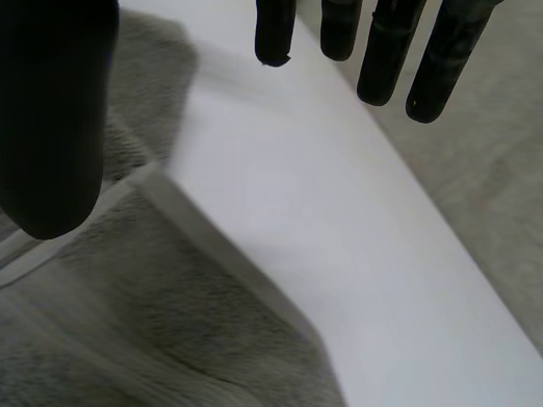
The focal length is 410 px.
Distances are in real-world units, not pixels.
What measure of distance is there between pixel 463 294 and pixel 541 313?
0.121 metres

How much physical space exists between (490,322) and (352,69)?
1.691 feet

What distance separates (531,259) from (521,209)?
7.0cm

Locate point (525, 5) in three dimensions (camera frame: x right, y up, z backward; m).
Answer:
(0.375, 0.292, -0.592)

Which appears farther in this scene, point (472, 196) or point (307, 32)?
point (307, 32)

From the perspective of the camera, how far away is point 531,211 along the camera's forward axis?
577mm

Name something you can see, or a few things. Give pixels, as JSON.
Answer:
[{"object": "towel", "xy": [92, 335]}]

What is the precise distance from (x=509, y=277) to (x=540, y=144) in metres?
0.194

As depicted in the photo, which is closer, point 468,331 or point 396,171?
point 468,331

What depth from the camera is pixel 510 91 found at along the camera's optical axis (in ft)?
1.976

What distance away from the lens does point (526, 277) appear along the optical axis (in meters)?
0.577

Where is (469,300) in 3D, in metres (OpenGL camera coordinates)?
(0.260, -0.127, -0.544)

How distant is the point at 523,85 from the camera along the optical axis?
59.0 centimetres

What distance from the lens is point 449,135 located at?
26.16 inches

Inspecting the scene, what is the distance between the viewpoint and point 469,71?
64.4 centimetres

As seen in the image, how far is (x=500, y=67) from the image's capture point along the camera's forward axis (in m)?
0.613

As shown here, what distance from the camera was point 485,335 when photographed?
51.1cm
